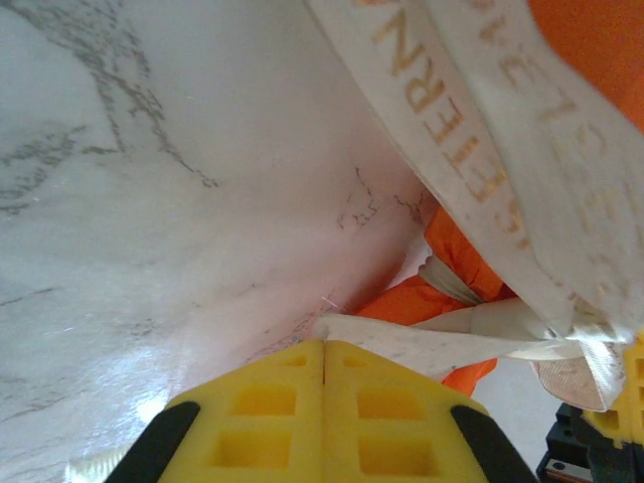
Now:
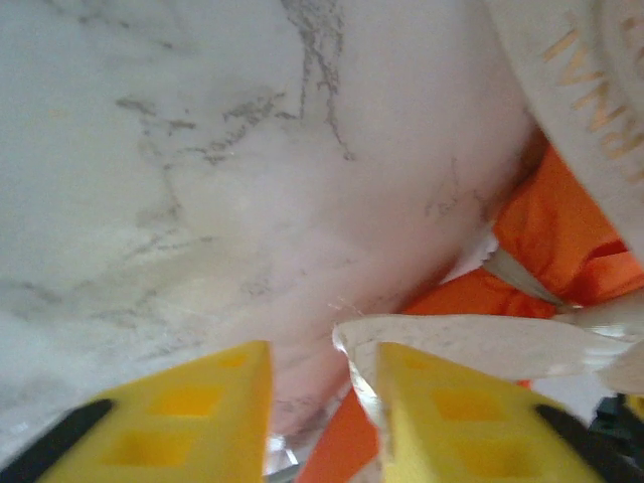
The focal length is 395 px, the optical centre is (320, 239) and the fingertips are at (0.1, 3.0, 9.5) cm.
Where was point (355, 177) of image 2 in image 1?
[229, 203]
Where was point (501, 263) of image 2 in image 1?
[434, 270]
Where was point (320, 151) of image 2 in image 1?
[167, 182]
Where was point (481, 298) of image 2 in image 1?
[418, 306]
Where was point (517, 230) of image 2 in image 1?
[447, 236]
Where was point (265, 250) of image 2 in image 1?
[134, 290]
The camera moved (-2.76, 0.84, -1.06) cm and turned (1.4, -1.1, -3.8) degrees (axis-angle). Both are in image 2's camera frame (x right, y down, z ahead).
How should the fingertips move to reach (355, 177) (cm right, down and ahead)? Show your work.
In image 1: (229, 203)
Lens distortion: small
Without the rotation = (229, 203) rotated by (-1.4, 1.1, 3.8) degrees = (239, 207)
Shift in x = 239 - 355 = -116 px
Pixels from centre = 239 - 320 = -81 px
Depth = (focal length * move right - pixels from centre * move ahead) / shift = (395 * (-2.76) - (-81) * (-1.06)) / (-116) = (-1090.2 - 85.86) / (-116) = -1176.06 / (-116) = 10.1 cm
Right of the camera = (x - centre x) * depth / focal length = (355 - 320) * 10.1 / 395 = 0.9 cm
Down from the camera = (y - centre y) * depth / focal length = (177 - 239) * 10.1 / 395 = -1.6 cm
From the fingertips = (right, down, depth) - fingertips = (0.9, -1.6, 10.1) - (0.1, 3.0, 9.5) = (0.8, -4.6, 0.6) cm
Between the fingers? no
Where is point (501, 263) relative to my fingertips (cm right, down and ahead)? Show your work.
In image 1: (434, 270)
Lens distortion: small
Without the rotation = (434, 270) rotated by (-1.4, 1.1, 3.8) degrees = (440, 288)
Shift in x = 440 - 501 = -61 px
Pixels from centre = 440 - 320 = 120 px
Depth = (focal length * move right - pixels from centre * move ahead) / shift = (395 * (-2.76) - 120 * (-1.06)) / (-61) = (-1090.2 - (-127.2)) / (-61) = -963 / (-61) = 15.8 cm
Right of the camera = (x - centre x) * depth / focal length = (501 - 320) * 15.8 / 395 = 7.2 cm
Down from the camera = (y - centre y) * depth / focal length = (263 - 239) * 15.8 / 395 = 1.0 cm
From the fingertips = (right, down, depth) - fingertips = (7.2, 1.0, 15.8) - (0.1, 3.0, 9.5) = (7.1, -2.0, 6.3) cm
Between the fingers? no
